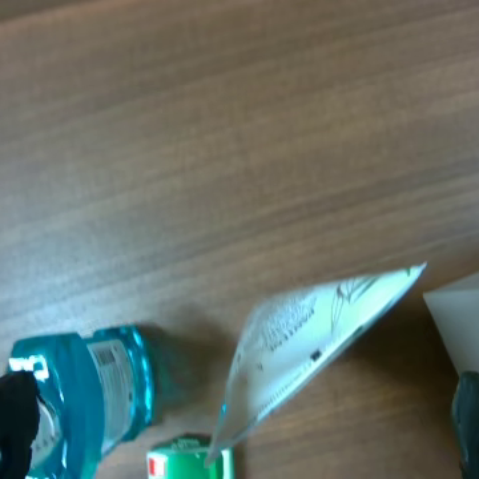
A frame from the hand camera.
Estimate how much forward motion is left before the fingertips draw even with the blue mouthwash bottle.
0.095 m

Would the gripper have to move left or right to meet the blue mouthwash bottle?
Left

